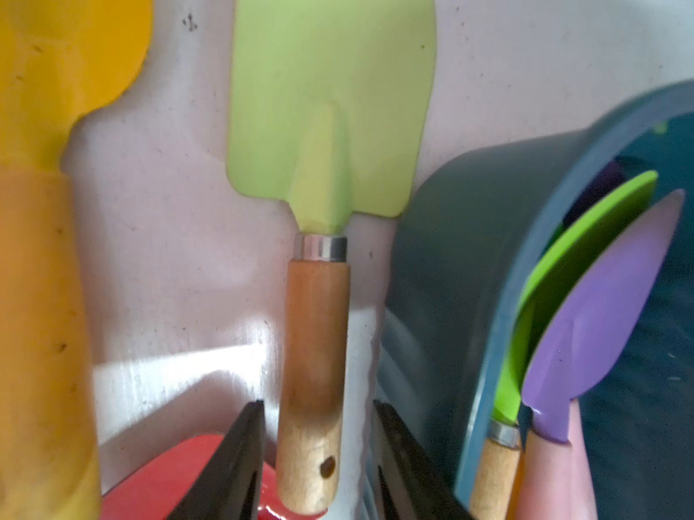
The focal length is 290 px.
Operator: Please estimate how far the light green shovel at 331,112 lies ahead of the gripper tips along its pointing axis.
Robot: 5.1 cm.
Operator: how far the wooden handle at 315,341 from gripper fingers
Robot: 2.4 cm.
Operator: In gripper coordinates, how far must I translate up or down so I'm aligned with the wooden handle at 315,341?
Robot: 2.1 cm up.
